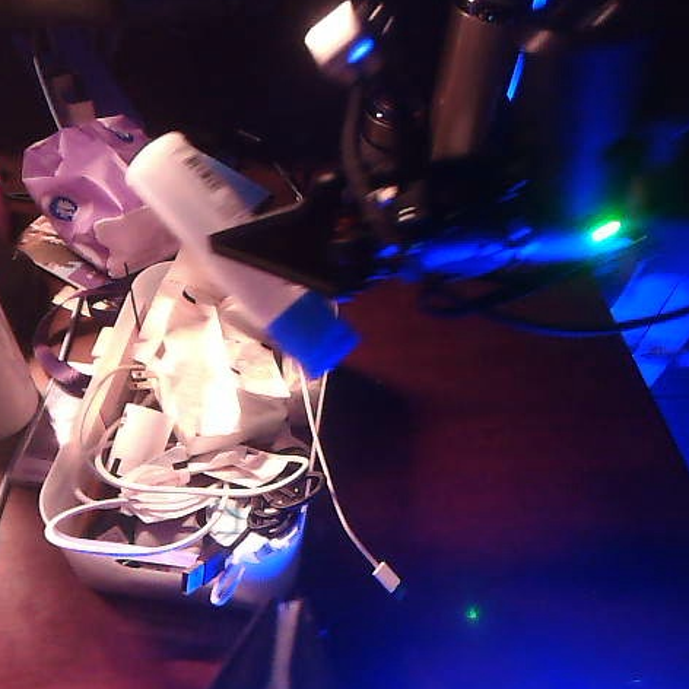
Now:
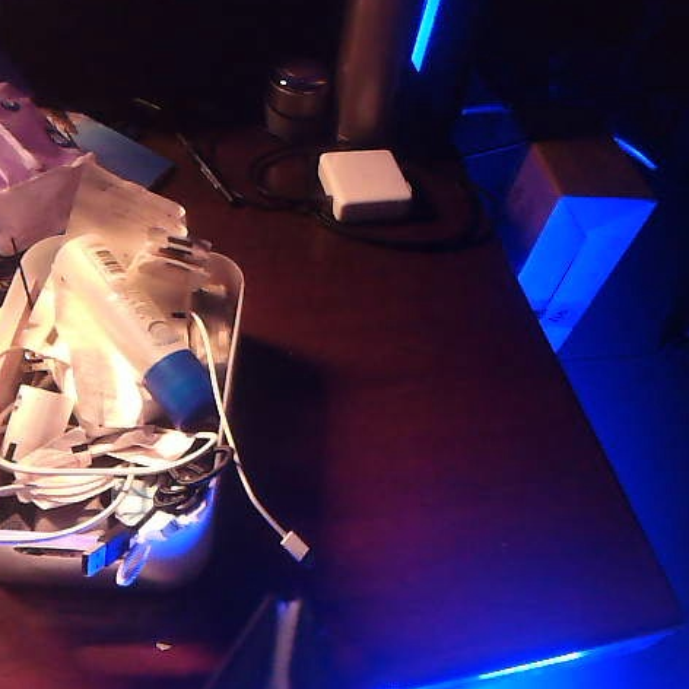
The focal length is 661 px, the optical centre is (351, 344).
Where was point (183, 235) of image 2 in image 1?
hidden
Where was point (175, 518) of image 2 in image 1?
[268, 542]
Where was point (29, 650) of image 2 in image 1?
[123, 660]
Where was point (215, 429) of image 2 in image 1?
[307, 455]
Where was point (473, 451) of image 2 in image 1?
[564, 491]
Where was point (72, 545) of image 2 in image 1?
[172, 561]
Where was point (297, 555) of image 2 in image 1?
[388, 587]
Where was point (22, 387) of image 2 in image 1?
[128, 405]
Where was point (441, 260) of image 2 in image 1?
[532, 293]
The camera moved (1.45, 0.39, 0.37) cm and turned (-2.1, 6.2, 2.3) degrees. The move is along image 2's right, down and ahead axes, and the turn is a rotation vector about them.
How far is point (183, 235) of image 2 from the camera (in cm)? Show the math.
Match in image 1: hidden, so can't triangulate
Depth ≈ 45.7 cm
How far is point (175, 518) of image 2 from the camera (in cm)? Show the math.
Match in image 1: (268, 542)
Lens distortion: small
With the camera's turn undone = (268, 542) rotated by (2.1, -6.2, -2.3) degrees = (203, 524)
Parallax in x = 203 - 175 = 28 px
Pixels from centre = 203 - 351 = -148 px
Depth = (focal length × move right - pixels from centre × move ahead) / parallax = (661 × 1.45 - (-148) × 0.37) / 28 = (958.45 - (-54.76)) / 28 = 1013.21 / 28 = 36.2 cm
